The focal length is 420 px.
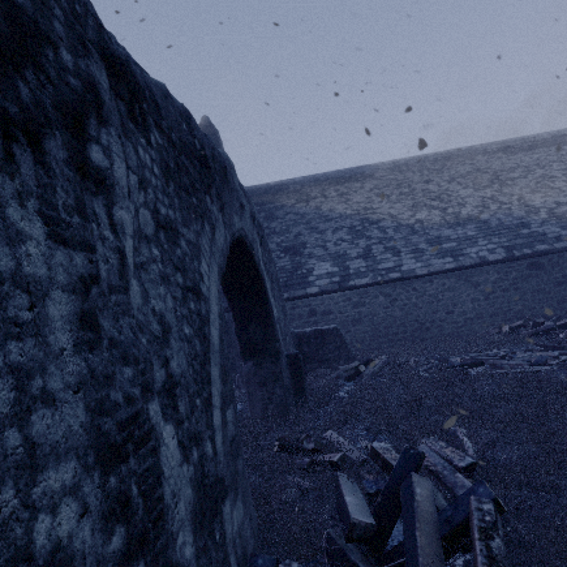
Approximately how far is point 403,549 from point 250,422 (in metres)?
4.92

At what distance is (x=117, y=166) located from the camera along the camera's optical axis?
216cm

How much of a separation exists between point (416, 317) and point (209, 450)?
13772 mm

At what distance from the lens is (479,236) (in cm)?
1659

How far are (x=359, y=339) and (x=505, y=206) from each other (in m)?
8.69

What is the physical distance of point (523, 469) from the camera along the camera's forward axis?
175 inches

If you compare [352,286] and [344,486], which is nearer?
[344,486]

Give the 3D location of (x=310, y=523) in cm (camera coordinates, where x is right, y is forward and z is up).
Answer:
(27, 413, -244)

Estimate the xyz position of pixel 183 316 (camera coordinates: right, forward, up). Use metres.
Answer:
(-0.70, 2.87, -0.23)

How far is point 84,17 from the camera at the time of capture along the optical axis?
2135 millimetres

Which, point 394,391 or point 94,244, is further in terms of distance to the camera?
point 394,391

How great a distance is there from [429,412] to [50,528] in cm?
680

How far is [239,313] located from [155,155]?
5.47m

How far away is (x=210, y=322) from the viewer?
11.7ft

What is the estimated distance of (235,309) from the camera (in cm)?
816

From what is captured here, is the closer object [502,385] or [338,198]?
[502,385]

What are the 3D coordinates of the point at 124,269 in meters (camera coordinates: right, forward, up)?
(-0.79, 2.06, 0.07)

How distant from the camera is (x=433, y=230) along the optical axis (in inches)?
681

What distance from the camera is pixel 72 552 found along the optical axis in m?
1.20

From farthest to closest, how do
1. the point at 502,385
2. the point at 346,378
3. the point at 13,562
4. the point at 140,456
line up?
the point at 346,378, the point at 502,385, the point at 140,456, the point at 13,562

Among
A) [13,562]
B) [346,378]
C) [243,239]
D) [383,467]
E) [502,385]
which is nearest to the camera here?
[13,562]

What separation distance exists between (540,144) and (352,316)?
15.0 meters

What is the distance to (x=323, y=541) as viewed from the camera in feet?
12.1
